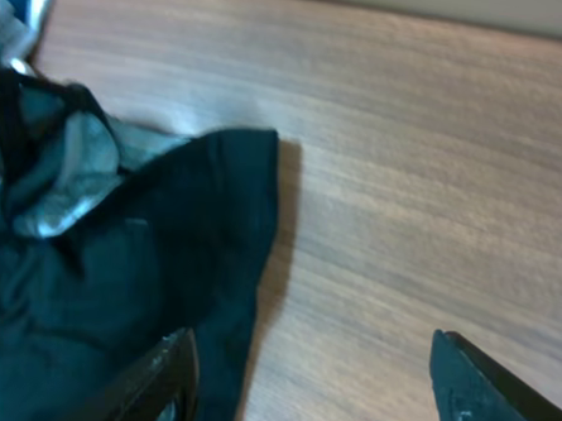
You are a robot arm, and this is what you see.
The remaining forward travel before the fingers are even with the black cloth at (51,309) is 23.3 cm.
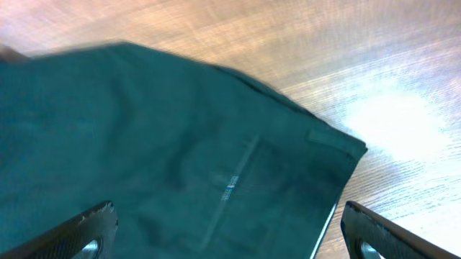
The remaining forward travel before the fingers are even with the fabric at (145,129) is 14.6 cm.
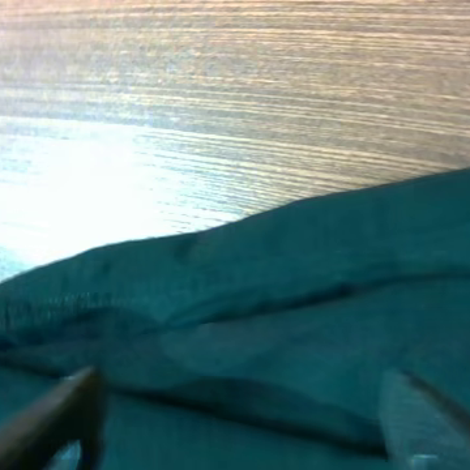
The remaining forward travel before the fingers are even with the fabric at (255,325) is 8.3 cm.
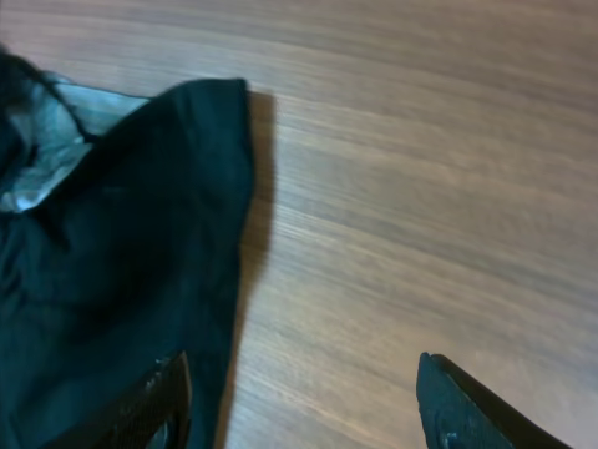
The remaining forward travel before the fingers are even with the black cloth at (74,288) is 23.9 cm.
